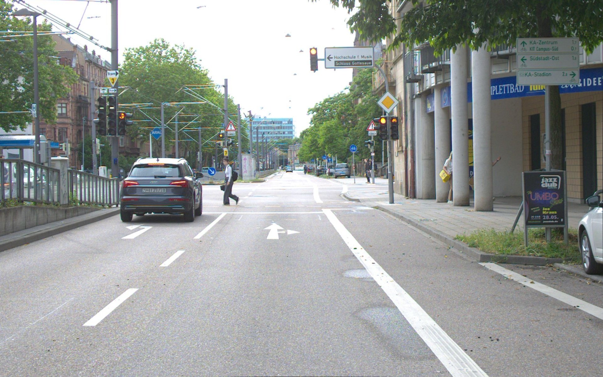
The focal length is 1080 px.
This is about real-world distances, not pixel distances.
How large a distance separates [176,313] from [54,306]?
1413 millimetres

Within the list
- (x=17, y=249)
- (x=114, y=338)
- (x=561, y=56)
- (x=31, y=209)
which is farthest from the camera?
(x=31, y=209)

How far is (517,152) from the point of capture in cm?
4020

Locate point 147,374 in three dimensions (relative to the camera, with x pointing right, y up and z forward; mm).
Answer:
(-1093, -1356, 7733)

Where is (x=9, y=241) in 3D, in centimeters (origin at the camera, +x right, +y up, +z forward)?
(-505, -98, 1877)

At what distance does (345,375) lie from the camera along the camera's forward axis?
773 cm

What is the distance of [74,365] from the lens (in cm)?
804

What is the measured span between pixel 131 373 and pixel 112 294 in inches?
184

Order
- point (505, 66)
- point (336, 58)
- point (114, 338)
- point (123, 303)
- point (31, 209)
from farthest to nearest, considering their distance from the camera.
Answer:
1. point (336, 58)
2. point (505, 66)
3. point (31, 209)
4. point (123, 303)
5. point (114, 338)

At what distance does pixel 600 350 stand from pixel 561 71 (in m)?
9.13

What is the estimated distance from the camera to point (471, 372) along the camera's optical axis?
25.4 feet

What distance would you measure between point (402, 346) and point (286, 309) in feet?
8.20

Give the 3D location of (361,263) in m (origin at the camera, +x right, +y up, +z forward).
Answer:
(0.94, -1.20, 16.45)

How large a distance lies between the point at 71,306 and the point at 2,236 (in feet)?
28.5

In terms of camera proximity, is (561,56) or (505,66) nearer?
(561,56)

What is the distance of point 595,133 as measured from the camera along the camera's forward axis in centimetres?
3240

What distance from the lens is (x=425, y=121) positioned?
4030 cm

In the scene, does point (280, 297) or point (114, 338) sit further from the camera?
point (280, 297)

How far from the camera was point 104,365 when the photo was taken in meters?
8.09

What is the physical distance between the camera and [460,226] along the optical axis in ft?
75.9

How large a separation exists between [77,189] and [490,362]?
20145mm

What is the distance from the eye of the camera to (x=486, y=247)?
18041 millimetres

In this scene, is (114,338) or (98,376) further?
(114,338)
